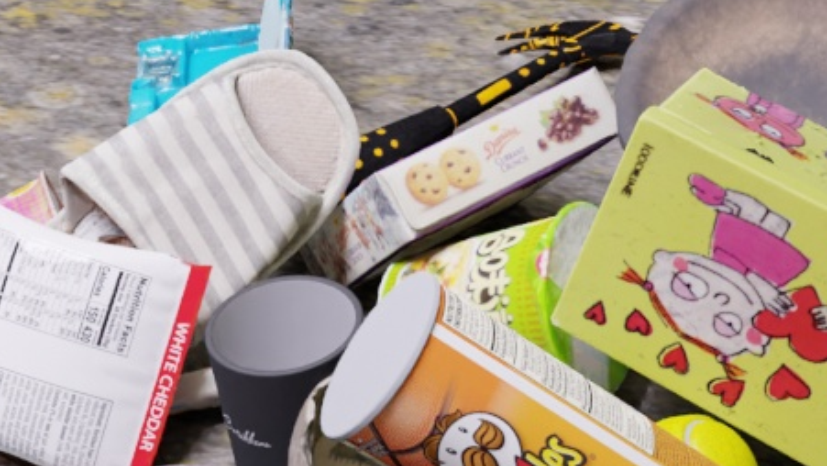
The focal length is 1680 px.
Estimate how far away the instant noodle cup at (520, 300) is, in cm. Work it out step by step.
Edges: (381, 276), (626, 371)
True size ≈ 13.5 cm
Apparent size = √((626 - 381)² + (371 - 276)²) = 263 px
Distance = focal length · true size / apparent size = 1680 · 13.5 / 263 = 86.2 cm
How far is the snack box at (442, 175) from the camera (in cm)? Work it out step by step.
Edges: (304, 257), (613, 102)
True size ≈ 19.1 cm
Apparent size = √((613 - 304)² + (257 - 102)²) = 346 px
Distance = focal length · true size / apparent size = 1680 · 19.1 / 346 = 92.7 cm
